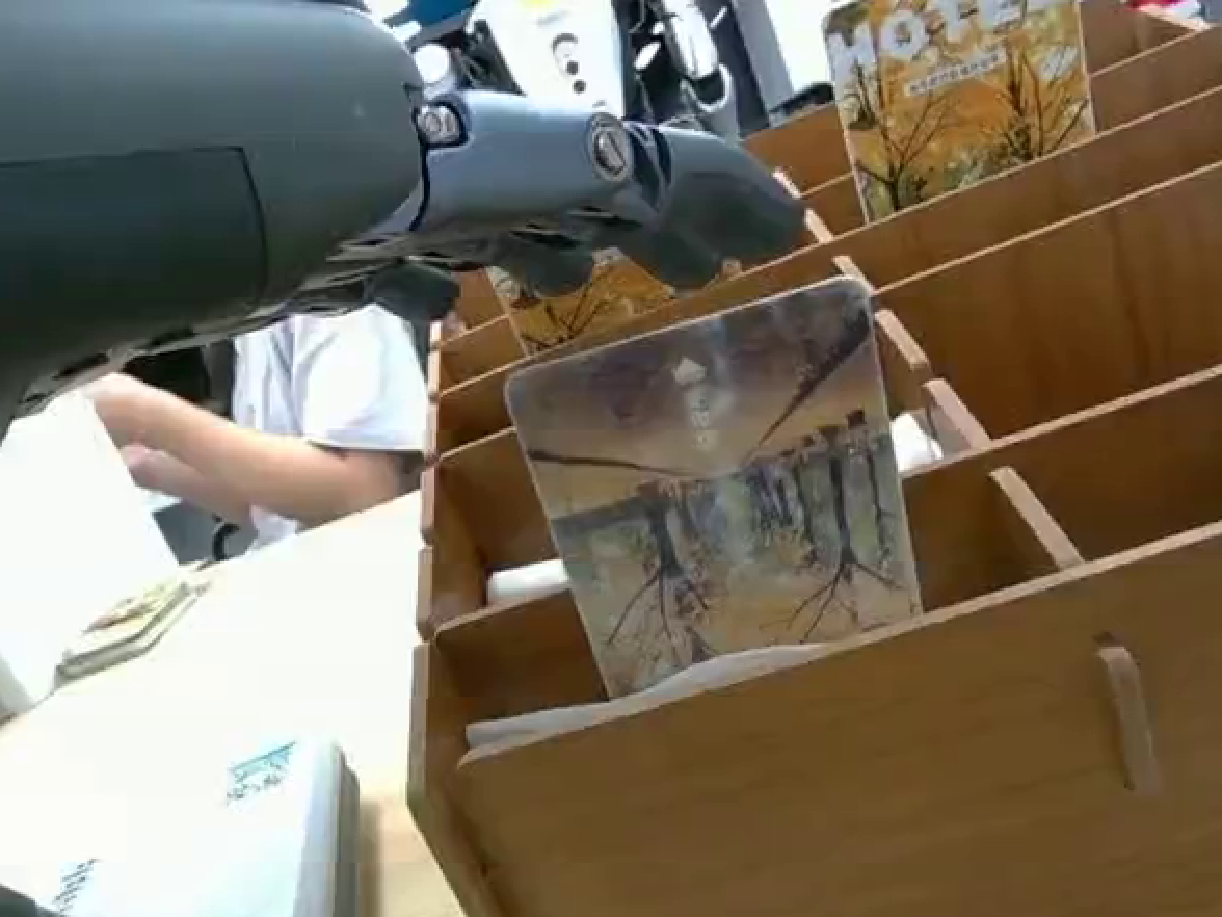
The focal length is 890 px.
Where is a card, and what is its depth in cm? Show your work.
Location: (705, 431)
Endpoints: (555, 539), (891, 442)
Apparent size = sqrt((891 - 555)^2 + (539 - 442)^2) = 350 px
Real size: about 4.9 cm
Depth = focal length * real size / apparent size = 890 * 4.9 / 350 = 12.5 cm
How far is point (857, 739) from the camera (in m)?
0.12
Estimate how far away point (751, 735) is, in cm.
12.1
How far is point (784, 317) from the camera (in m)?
0.12
